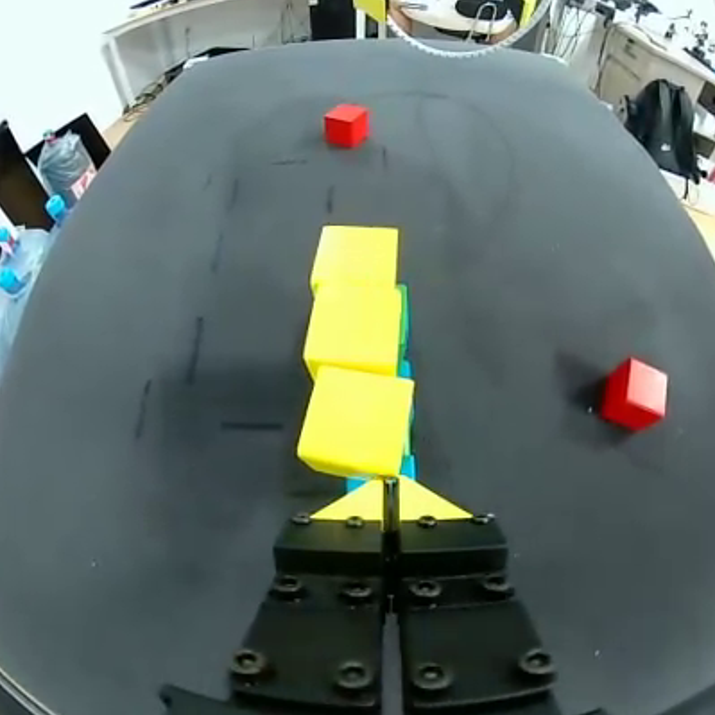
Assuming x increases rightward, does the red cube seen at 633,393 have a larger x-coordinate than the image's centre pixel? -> Yes.
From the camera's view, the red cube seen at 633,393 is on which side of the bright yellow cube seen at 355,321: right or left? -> Right.
